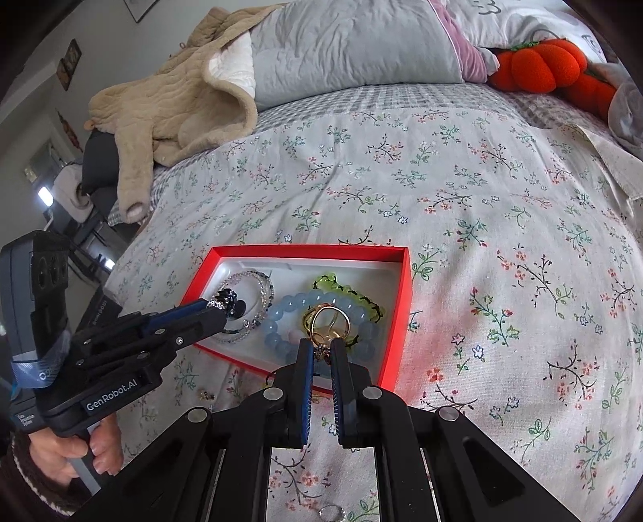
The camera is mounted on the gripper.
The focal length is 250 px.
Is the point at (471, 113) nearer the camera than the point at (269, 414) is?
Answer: no
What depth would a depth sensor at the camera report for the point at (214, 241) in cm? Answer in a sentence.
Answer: It's 32.4cm away.
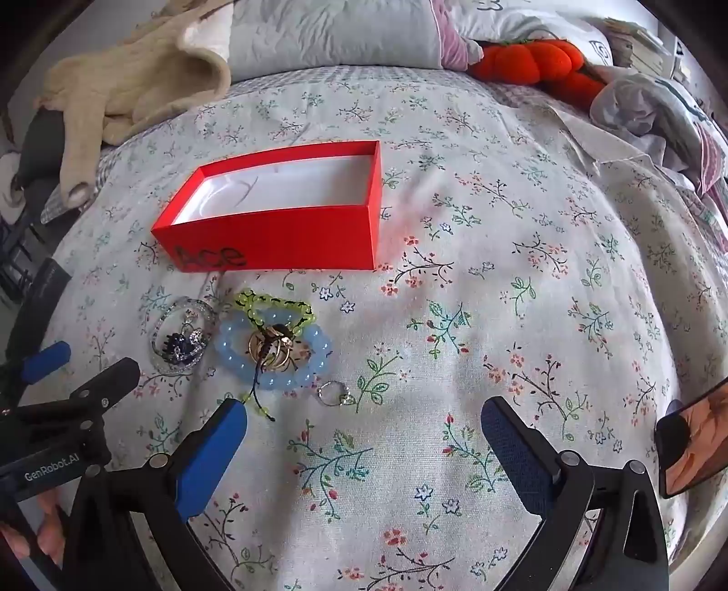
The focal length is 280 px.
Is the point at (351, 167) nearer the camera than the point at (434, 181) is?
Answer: yes
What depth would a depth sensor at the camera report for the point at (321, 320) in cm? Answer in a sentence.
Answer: It's 18.2cm away.
